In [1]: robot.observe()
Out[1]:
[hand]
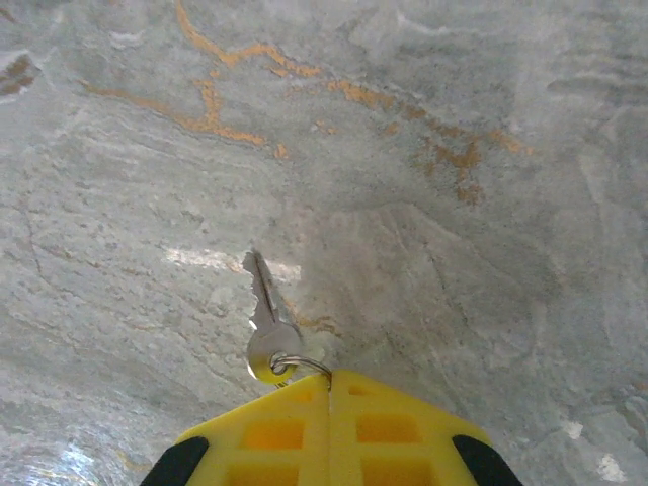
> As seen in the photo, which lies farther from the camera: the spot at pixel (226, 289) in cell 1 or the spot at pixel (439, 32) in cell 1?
the spot at pixel (226, 289) in cell 1
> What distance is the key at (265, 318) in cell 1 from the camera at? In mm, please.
95 mm
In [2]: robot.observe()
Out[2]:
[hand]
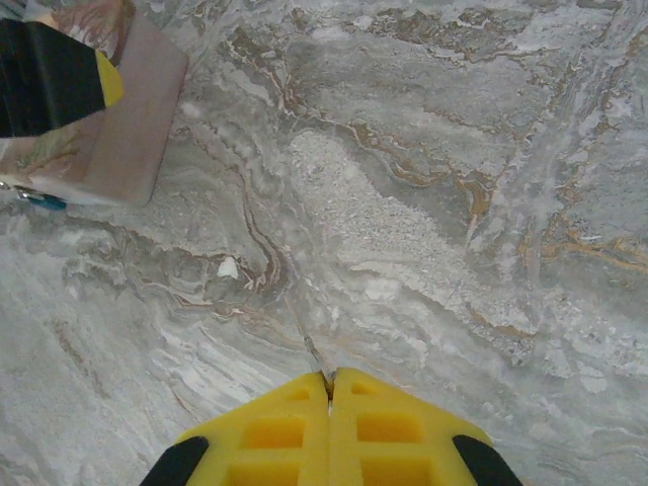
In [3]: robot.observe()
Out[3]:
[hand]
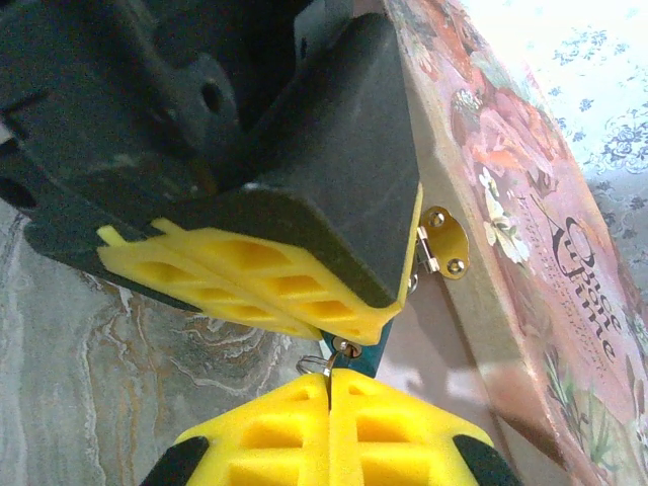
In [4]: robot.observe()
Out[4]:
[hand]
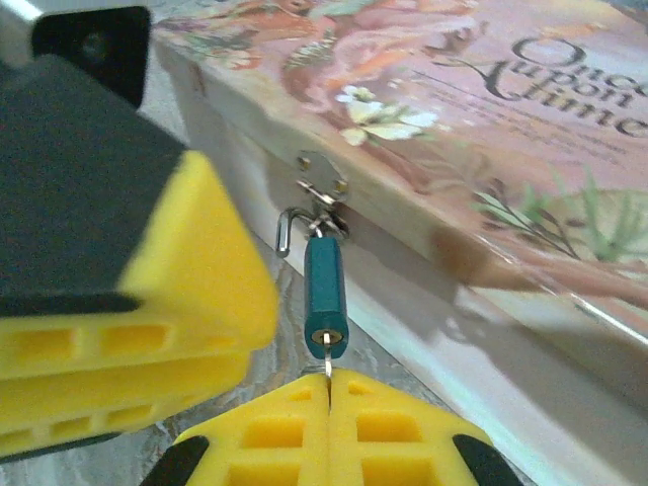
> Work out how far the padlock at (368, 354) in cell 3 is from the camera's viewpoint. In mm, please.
104 mm
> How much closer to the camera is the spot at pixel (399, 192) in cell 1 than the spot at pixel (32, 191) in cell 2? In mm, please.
314 mm
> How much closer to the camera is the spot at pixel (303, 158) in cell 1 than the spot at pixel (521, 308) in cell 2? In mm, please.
148 mm
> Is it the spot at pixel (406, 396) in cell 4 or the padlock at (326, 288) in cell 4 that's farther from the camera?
the padlock at (326, 288) in cell 4
